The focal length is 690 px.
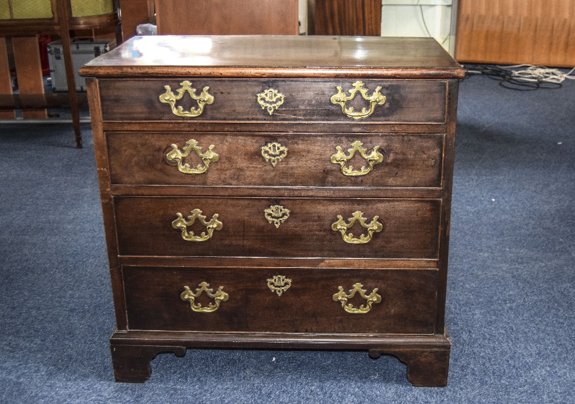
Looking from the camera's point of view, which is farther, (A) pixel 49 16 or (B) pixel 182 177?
(A) pixel 49 16

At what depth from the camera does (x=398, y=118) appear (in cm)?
152

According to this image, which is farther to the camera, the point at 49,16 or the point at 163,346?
the point at 49,16

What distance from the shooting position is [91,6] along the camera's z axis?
352 cm

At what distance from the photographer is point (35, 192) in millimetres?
3008

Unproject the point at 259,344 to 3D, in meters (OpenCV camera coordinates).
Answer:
(-0.07, 0.36, 1.73)

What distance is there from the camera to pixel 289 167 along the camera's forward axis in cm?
157

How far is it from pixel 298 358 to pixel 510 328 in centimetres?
63

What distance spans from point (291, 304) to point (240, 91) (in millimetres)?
547

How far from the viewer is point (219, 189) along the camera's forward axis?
1.60 m

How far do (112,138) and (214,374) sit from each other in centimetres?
67

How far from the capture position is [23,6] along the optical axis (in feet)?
11.0

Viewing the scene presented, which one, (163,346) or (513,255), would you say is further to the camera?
(513,255)

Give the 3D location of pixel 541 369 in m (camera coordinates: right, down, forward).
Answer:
(0.66, 0.44, 1.79)

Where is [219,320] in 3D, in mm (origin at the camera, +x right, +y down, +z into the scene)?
(-170, 298, 1736)

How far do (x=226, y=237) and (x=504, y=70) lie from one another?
398 centimetres

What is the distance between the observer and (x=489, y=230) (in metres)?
2.60

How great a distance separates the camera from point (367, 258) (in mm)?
1653

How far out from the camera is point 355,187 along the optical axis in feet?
5.21

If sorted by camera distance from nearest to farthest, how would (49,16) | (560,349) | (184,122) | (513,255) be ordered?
(184,122), (560,349), (513,255), (49,16)

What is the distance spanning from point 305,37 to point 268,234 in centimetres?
62

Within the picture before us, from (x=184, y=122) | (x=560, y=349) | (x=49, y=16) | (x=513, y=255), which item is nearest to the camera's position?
(x=184, y=122)

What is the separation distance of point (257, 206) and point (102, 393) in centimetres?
62
